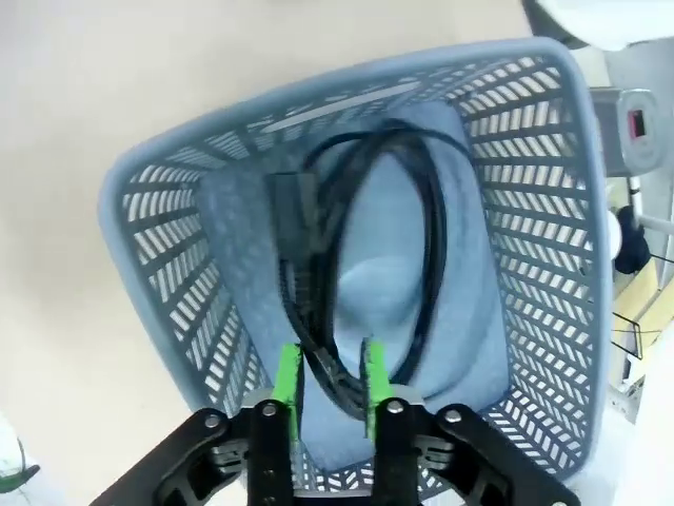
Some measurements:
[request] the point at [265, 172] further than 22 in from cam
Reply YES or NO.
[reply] NO
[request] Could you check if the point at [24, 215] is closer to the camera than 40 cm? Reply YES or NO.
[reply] YES
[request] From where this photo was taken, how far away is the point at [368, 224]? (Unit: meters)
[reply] around 0.269 m
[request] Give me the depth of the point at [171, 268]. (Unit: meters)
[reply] around 0.169 m
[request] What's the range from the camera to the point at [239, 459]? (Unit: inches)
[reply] around 3.7 in
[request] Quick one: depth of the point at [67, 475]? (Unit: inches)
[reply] around 11.1 in
